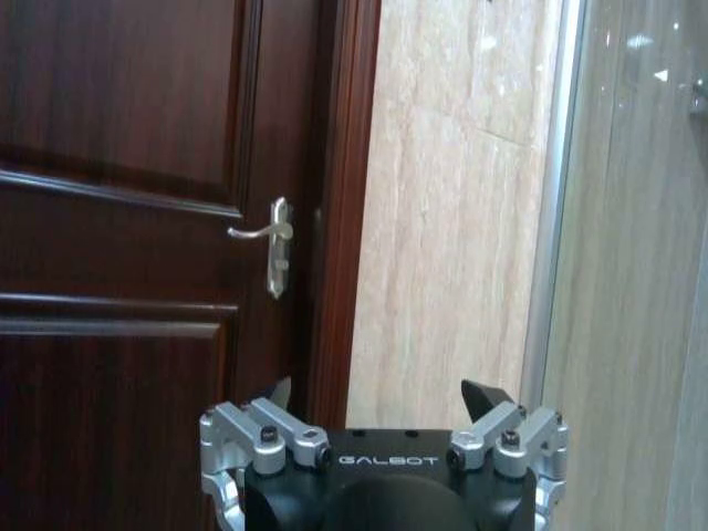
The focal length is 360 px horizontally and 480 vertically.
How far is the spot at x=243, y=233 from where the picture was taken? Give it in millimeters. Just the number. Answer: 649
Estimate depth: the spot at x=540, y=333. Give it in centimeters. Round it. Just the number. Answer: 88
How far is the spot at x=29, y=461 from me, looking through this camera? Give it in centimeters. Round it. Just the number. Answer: 57
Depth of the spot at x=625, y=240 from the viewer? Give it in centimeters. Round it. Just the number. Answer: 105
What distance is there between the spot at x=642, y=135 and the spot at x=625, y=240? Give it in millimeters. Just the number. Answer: 241
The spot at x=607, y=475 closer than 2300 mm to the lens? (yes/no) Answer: yes
